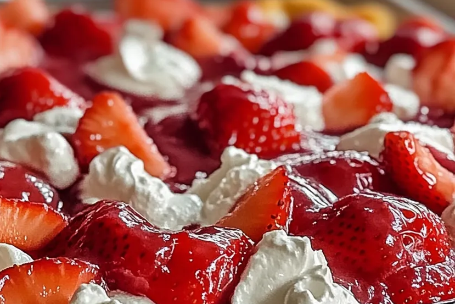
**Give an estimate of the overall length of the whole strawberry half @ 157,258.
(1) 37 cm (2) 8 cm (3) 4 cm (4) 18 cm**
3

